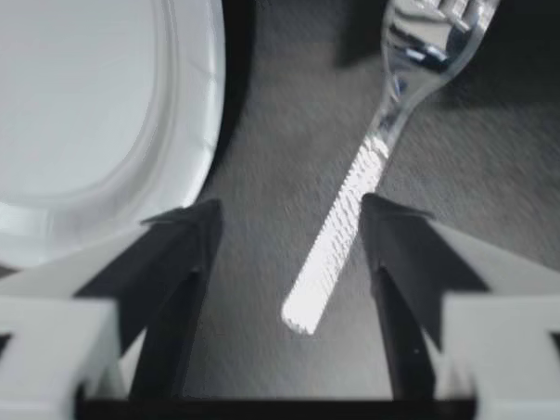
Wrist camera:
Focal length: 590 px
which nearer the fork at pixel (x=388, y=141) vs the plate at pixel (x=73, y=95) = The fork
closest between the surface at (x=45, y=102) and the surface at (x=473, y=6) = The surface at (x=473, y=6)
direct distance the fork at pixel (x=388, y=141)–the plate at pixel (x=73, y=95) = 113 mm
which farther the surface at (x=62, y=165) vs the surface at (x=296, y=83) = The surface at (x=62, y=165)
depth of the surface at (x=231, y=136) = 198 mm
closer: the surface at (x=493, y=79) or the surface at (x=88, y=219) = The surface at (x=493, y=79)
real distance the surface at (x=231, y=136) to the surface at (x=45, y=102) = 75 mm
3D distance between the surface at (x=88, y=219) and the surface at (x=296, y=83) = 109 mm
